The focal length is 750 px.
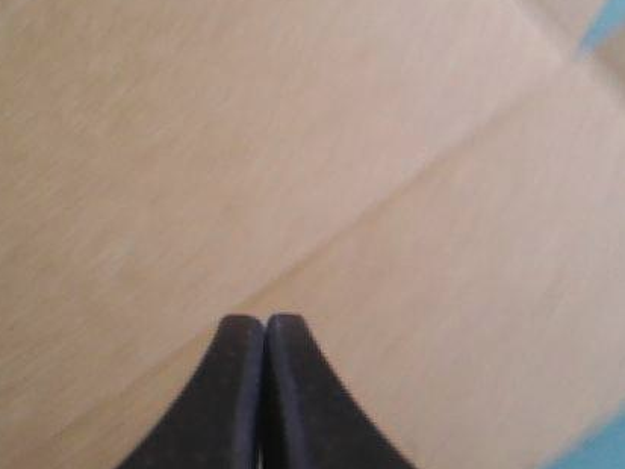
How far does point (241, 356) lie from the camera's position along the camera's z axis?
0.339 ft

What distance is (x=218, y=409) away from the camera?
9.0cm

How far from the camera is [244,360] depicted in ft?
0.33

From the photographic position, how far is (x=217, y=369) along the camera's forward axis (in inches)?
3.91

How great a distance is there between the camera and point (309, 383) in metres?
0.10

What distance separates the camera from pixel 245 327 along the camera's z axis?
11.4 centimetres
